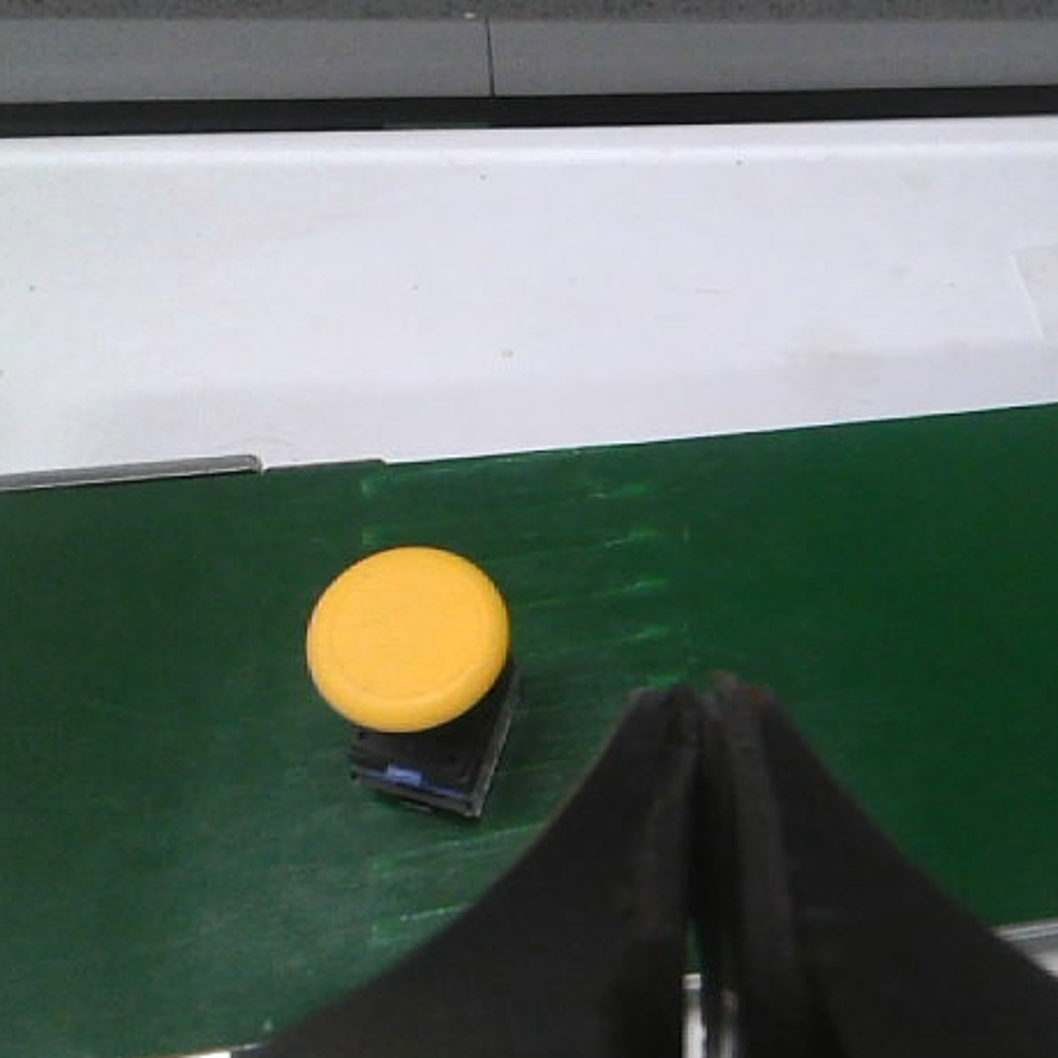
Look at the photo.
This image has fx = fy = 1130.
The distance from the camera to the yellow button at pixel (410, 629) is 224 millimetres.
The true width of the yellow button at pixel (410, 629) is 39 millimetres.
